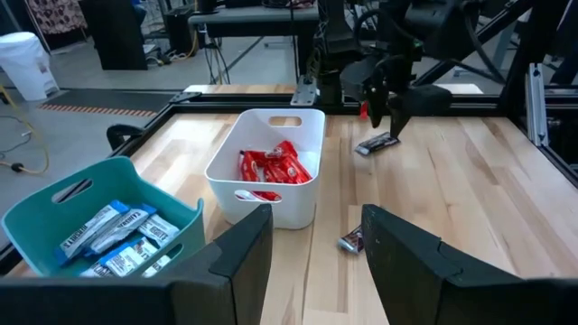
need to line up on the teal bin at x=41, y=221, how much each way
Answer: 12.2 inches to the left and 5.0 inches down
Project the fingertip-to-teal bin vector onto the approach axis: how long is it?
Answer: 8.0 inches
